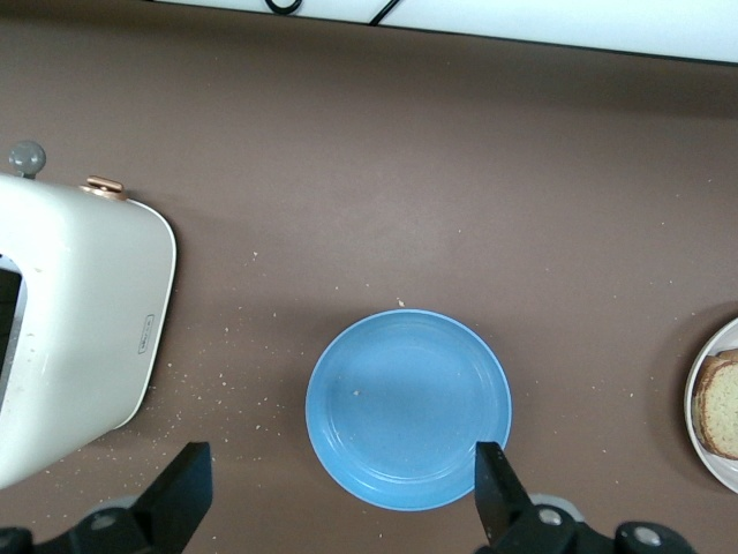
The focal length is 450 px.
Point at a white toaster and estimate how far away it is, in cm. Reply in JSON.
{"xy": [88, 254], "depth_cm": 31.1}
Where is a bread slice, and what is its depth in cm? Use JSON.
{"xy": [716, 392], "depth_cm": 42.4}
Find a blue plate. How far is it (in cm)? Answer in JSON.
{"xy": [406, 389], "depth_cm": 44.7}
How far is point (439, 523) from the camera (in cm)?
46.1
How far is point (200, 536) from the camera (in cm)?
46.6
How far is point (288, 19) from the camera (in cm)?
44.2
